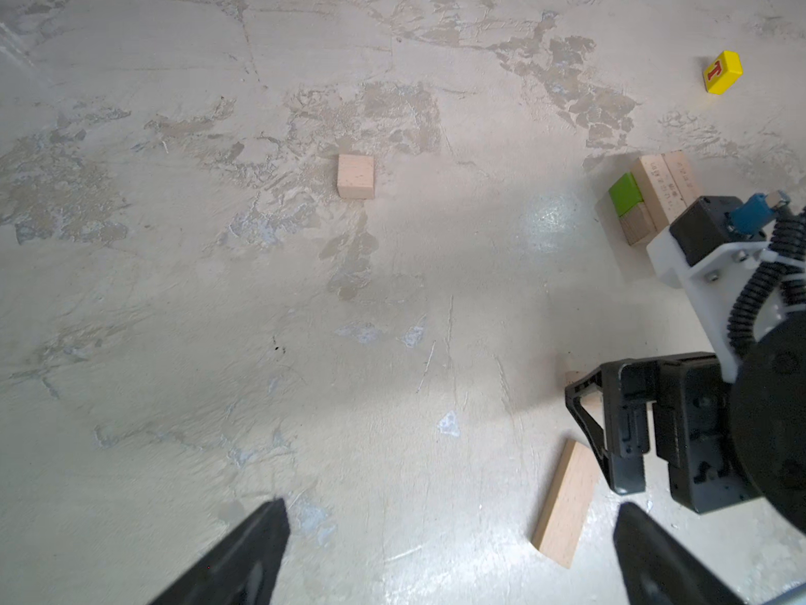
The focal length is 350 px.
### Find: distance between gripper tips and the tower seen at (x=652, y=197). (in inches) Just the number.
12.0

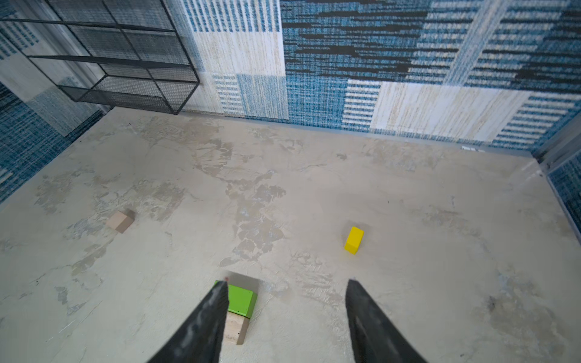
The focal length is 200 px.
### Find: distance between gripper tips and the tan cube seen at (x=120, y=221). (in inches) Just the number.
16.9

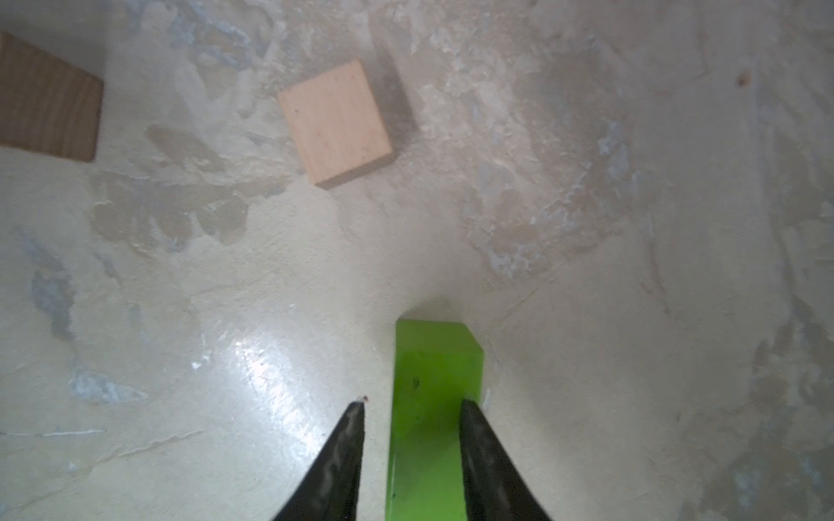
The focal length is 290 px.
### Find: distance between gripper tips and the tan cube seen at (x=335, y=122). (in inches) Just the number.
3.7

